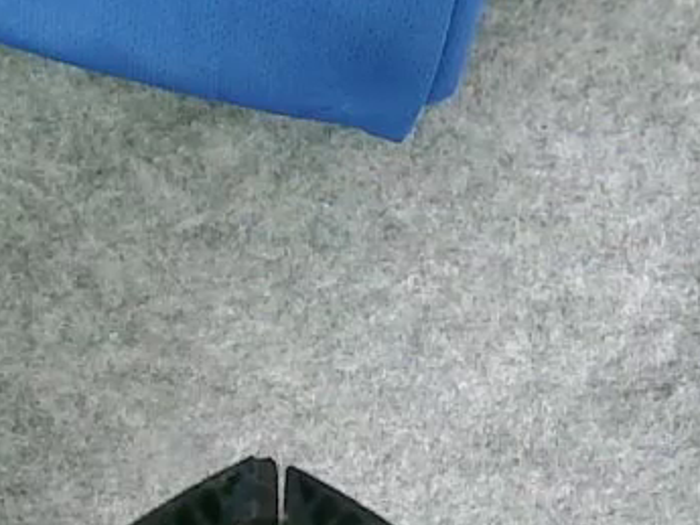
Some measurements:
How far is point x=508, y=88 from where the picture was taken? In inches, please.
8.4
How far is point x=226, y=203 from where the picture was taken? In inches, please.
8.3
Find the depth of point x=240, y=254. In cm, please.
21.5
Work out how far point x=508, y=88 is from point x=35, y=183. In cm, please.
10.9
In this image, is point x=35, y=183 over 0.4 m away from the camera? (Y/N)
N.
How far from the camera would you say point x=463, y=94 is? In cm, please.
21.3
